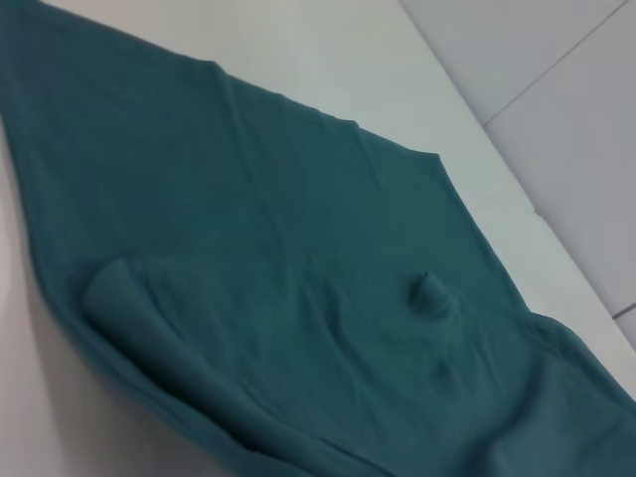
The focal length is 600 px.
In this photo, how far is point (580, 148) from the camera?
0.950 metres

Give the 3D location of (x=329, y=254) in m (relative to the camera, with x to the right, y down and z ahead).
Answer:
(0.013, 0.009, 0.451)

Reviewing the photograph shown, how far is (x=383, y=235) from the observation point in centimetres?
53.0

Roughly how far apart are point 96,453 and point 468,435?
0.276 m

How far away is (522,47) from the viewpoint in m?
1.030

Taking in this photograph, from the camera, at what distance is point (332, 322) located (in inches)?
15.81

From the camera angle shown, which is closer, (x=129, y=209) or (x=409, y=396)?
(x=129, y=209)

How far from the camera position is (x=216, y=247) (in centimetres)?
36.9

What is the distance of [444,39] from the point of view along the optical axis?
113.2cm

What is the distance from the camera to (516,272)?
28.22 inches

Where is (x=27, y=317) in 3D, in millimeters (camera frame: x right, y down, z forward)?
(-122, 32, 262)

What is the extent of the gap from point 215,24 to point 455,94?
0.609 m

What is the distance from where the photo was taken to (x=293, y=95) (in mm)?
588

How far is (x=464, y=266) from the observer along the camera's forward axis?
60.9cm

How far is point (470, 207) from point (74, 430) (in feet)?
1.952

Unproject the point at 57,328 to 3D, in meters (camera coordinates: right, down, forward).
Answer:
(-0.112, 0.038, 0.269)

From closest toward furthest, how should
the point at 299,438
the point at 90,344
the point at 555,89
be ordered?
1. the point at 90,344
2. the point at 299,438
3. the point at 555,89

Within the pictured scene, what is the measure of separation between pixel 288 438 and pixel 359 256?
19.8 centimetres

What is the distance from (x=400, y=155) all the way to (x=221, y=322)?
0.411 metres

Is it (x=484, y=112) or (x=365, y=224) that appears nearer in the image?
(x=365, y=224)

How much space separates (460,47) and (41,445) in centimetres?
104.5

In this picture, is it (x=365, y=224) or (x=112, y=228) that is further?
(x=365, y=224)

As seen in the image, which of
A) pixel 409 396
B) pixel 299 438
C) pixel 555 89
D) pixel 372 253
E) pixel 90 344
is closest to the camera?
pixel 90 344
